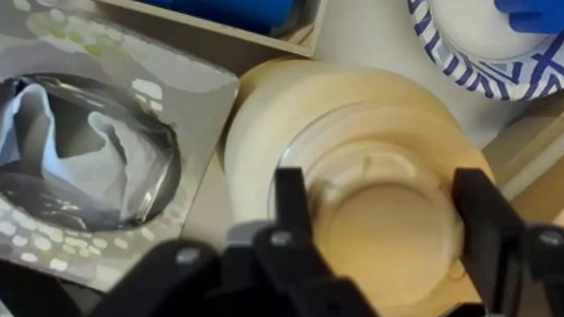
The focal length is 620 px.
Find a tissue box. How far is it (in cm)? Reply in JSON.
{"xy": [87, 114], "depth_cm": 25.6}
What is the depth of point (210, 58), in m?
0.40
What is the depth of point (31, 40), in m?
0.27
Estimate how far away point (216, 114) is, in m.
0.28
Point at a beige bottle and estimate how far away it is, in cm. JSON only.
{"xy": [347, 122], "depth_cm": 17.9}
